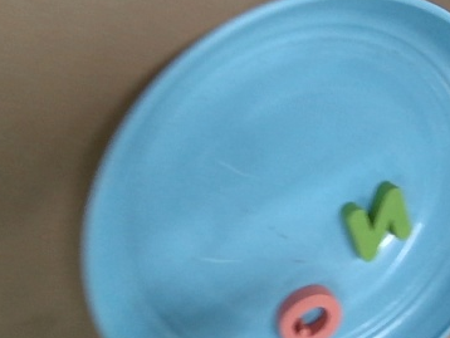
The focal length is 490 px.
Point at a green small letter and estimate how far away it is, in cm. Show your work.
Position in the image: (389, 211)
Opposite edges: (349, 237), (405, 205)
Apparent size = √((405 - 349)² + (237 - 205)²) = 64 px
Physical size ≈ 3.1 cm
Distance = focal length · physical size / apparent size = 490 · 3.1 / 64 = 23.7 cm
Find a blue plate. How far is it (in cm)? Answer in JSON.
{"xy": [329, 93], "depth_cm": 20.1}
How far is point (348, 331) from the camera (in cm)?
25.0
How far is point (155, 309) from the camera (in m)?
0.20
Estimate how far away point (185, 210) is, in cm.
19.5
